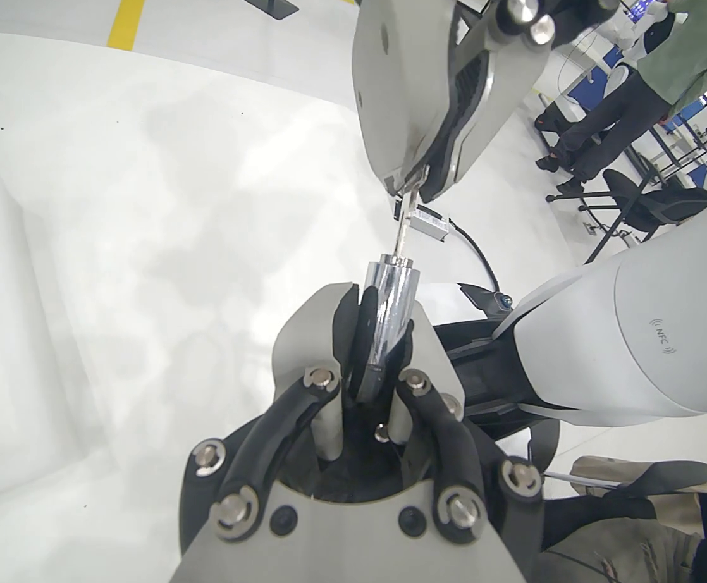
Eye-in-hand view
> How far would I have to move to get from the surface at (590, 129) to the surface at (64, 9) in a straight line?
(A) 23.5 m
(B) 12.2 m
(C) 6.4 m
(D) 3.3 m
D
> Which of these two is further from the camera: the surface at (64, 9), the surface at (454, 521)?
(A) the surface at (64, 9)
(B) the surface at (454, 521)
A
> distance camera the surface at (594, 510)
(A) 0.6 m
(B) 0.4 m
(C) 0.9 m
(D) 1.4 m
A
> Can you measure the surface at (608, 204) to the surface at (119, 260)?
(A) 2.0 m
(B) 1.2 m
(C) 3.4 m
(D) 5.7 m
C
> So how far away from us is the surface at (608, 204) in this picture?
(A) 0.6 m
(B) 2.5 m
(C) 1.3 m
B
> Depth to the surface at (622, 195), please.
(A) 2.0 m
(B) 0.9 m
A
